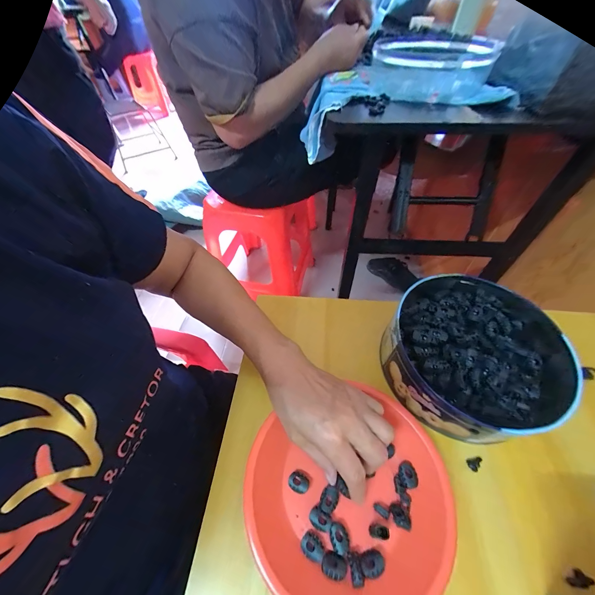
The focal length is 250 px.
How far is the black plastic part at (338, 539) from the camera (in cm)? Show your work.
Opposite edges: (335, 521), (344, 556)
True size ≈ 3.4 cm
Size in the image = sqrt((344 - 335)^2 + (556 - 521)^2) = 36 px
Depth = focal length * true size / size in the image = 250 * 3.4 / 36 = 23.6 cm
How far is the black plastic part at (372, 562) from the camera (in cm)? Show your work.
Opposite edges: (372, 548), (372, 579)
True size ≈ 2.7 cm
Size in the image = 579 - 548 = 31 px
Depth = focal length * true size / size in the image = 250 * 2.7 / 31 = 21.8 cm
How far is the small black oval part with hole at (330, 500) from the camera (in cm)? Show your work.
Opposite edges: (334, 486), (325, 513)
True size ≈ 3.0 cm
Size in the image = sqrt((334 - 325)^2 + (513 - 486)^2) = 28 px
Depth = focal length * true size / size in the image = 250 * 3.0 / 28 = 26.8 cm
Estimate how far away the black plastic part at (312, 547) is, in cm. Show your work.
Opposite edges: (312, 531), (312, 561)
True size ≈ 2.9 cm
Size in the image = 561 - 531 = 30 px
Depth = focal length * true size / size in the image = 250 * 2.9 / 30 = 24.2 cm
